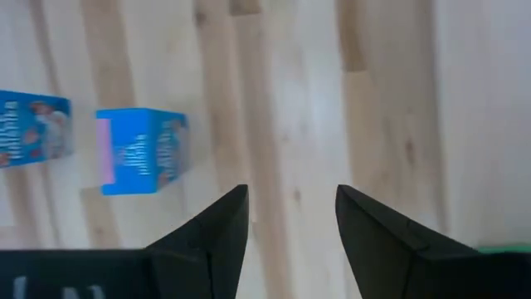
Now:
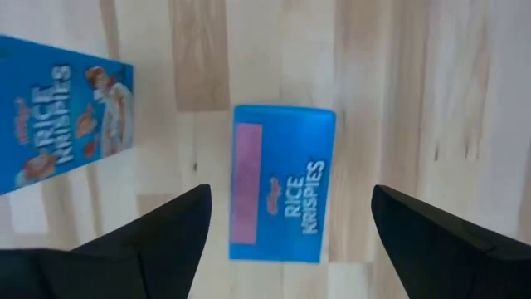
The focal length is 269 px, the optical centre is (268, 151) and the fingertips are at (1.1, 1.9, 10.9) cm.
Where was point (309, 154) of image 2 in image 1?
[135, 131]
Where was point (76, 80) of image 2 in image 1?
[22, 109]
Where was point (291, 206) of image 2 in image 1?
[129, 160]
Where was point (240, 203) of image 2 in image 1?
[102, 160]
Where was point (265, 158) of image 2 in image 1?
[112, 136]
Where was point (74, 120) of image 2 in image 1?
[22, 133]
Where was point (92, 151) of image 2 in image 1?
[37, 154]
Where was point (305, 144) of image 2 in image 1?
[133, 126]
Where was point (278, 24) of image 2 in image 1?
[163, 63]
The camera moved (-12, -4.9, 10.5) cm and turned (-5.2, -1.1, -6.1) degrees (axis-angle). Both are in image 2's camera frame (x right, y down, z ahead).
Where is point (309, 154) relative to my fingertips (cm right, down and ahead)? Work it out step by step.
In image 1: (135, 131)
Lens distortion: small
Without the rotation = (135, 131) rotated by (5.2, 1.1, 6.1) degrees = (144, 93)
Disparity in x = 144 - 309 = -165 px
Pixels from centre = 144 - 268 = -124 px
Depth = (focal length * move right - pixels from centre * move ahead) / disparity = (269 * (-12) - (-124) * 10.5) / (-165) = (-3228 - (-1302)) / (-165) = -1926 / (-165) = 11.7 cm
Right of the camera = (x - centre x) * depth / focal length = (309 - 268) * 11.7 / 269 = 1.8 cm
Down from the camera = (y - centre y) * depth / focal length = (154 - 151) * 11.7 / 269 = 0.1 cm
From the fingertips = (right, down, depth) - fingertips = (1.8, 0.1, 11.7) - (1.1, 1.9, 10.9) = (0.7, -1.8, 0.8) cm
Would the fingertips close on that exact spot? maybe
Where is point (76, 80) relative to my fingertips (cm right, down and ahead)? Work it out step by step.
In image 1: (22, 109)
Lens distortion: too large to triangulate
Depth ~ 15.9 cm
Right of the camera ~ -11.5 cm
Down from the camera ~ -4.2 cm
From the fingertips = (right, down, depth) - fingertips = (-11.5, -4.2, 15.9) - (1.1, 1.9, 10.9) = (-12.6, -6.1, 5.0) cm
Would the fingertips close on that exact spot? no
